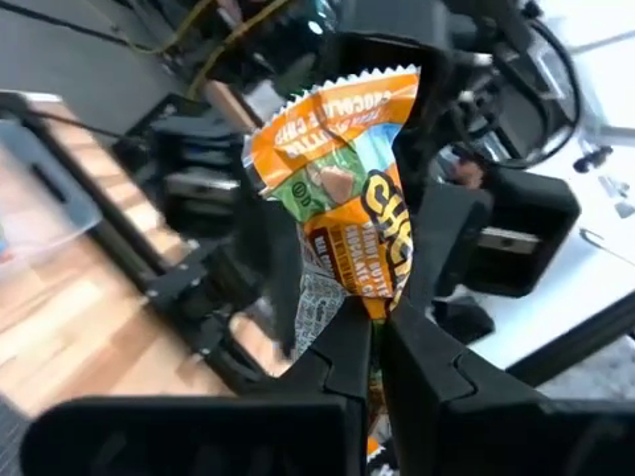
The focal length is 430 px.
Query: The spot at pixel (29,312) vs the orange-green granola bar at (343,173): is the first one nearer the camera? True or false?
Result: False.
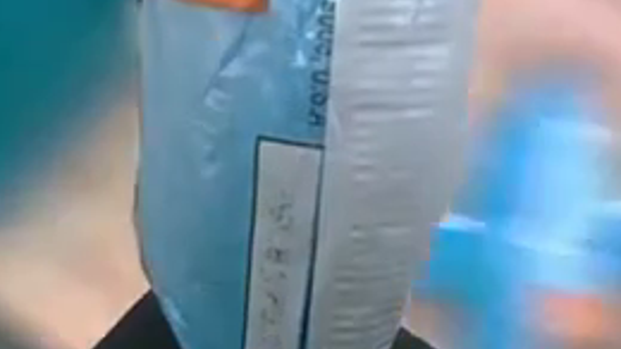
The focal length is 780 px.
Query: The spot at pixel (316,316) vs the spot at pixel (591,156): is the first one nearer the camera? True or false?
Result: True.
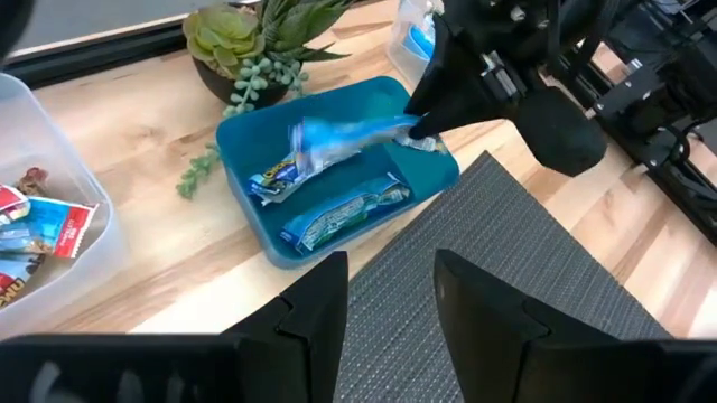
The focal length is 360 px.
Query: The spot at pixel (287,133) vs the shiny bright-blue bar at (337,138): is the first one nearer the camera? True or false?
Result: False.
